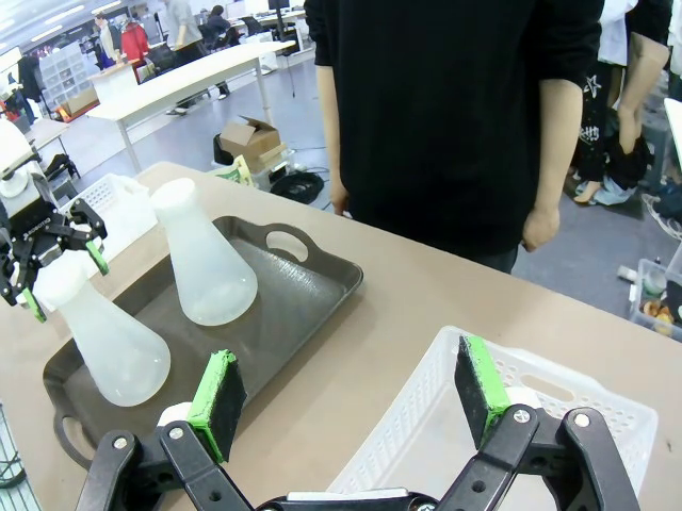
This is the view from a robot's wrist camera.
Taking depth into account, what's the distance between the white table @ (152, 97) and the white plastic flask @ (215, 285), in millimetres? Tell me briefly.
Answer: Best guess: 1576 mm.
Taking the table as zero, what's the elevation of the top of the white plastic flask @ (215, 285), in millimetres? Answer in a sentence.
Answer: Its top is 180 mm up.
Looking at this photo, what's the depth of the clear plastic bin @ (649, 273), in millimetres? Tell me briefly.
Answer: About 1232 mm.
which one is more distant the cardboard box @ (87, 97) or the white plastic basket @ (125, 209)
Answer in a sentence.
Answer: The cardboard box, it's more distant.
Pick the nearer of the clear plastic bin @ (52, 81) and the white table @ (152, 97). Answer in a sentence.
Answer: That would be the white table.
